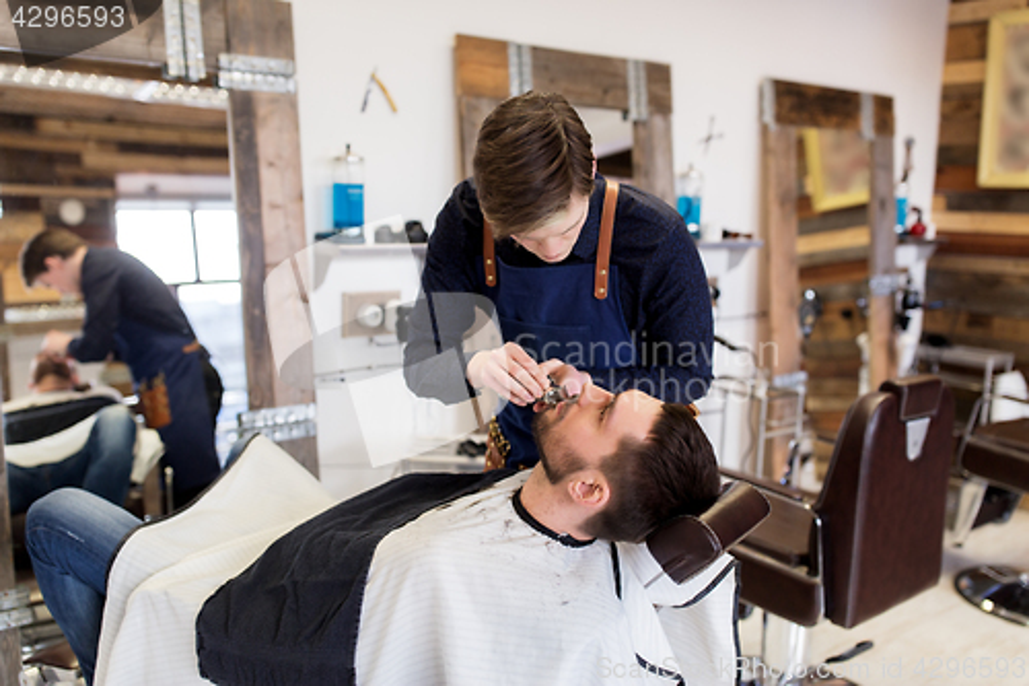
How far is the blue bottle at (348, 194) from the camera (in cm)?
225.4
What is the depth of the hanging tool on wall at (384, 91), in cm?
231.8
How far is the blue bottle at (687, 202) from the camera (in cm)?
298.0
